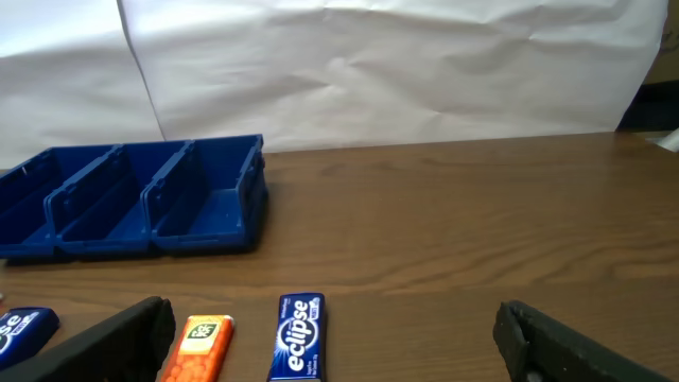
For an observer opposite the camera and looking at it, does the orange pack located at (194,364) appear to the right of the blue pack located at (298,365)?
Yes
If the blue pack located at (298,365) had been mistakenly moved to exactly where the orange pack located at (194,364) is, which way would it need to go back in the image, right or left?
Right
